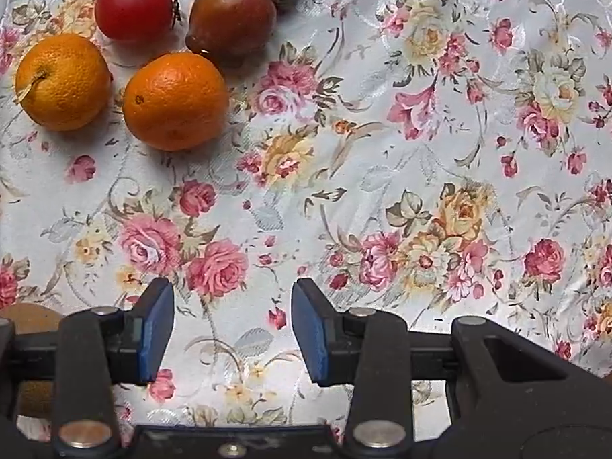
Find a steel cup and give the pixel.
I don't see any steel cup in this image.

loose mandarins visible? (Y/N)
Y

